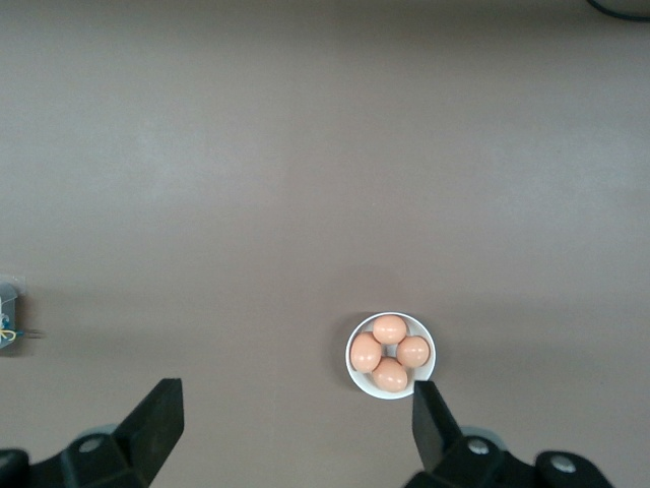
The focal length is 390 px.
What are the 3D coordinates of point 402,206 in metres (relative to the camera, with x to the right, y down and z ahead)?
(0.105, -0.054, 0.551)

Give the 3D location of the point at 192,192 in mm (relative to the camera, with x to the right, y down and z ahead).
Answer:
(-191, -75, 555)

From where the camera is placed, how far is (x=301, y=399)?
577 millimetres

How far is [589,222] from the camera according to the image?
0.547 metres

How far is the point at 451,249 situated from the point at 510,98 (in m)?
0.222

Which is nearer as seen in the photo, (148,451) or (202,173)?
(148,451)

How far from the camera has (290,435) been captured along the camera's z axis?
582 millimetres

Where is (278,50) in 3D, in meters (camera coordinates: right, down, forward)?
(-0.067, -0.268, 0.536)

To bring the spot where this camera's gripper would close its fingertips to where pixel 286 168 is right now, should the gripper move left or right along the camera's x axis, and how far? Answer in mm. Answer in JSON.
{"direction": "left", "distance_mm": 46}

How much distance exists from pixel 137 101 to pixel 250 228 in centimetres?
23.7

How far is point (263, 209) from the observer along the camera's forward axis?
555 millimetres

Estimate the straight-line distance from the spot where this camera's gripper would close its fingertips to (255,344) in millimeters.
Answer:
427

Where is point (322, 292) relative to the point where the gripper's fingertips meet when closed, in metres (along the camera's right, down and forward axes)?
(0.004, 0.007, 0.400)

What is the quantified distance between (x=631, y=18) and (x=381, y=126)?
0.359 meters

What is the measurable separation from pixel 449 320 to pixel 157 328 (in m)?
0.423

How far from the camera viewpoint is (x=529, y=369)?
1.858 ft

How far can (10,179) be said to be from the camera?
0.559 meters

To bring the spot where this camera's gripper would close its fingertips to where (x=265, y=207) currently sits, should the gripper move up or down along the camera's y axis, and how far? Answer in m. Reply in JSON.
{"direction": "up", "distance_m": 0.113}

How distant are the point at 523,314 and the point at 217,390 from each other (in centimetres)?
45.8

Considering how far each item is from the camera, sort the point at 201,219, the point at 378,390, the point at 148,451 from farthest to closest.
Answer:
the point at 201,219
the point at 378,390
the point at 148,451

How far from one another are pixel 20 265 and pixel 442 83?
657 millimetres

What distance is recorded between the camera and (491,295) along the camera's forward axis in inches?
22.00

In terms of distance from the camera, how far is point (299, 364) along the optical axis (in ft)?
1.879

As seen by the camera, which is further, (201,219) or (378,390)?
(201,219)

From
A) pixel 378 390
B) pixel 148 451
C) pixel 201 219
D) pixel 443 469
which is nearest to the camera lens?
pixel 443 469

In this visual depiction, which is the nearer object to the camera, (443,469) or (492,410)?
(443,469)

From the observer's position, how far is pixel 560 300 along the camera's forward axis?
0.557 metres
